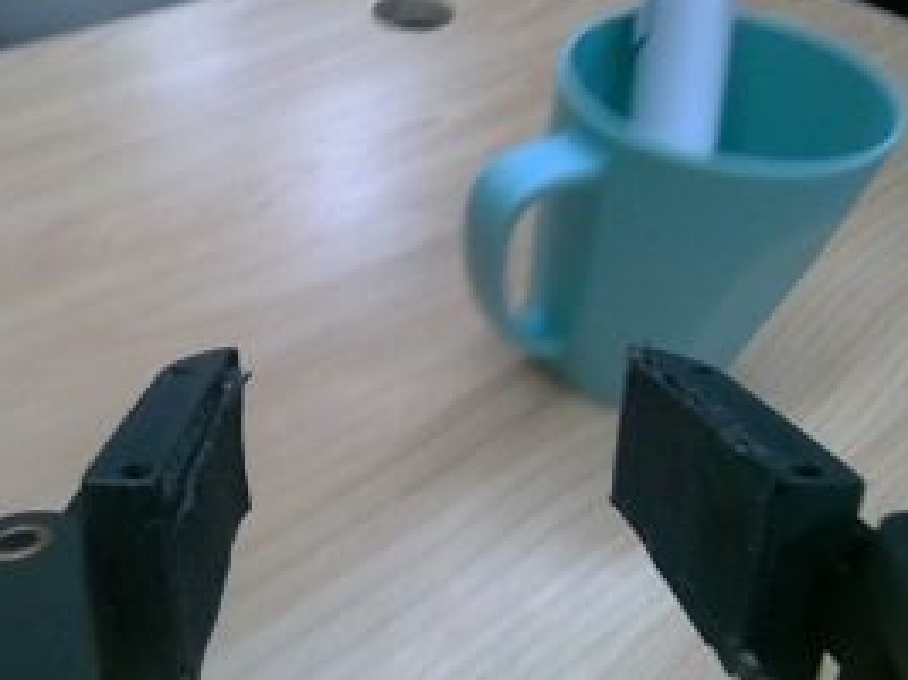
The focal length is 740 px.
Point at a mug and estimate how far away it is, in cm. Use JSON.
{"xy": [681, 236], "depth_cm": 19.8}
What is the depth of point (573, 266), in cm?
22.3
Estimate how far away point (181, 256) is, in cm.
29.5
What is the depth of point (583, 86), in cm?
22.4
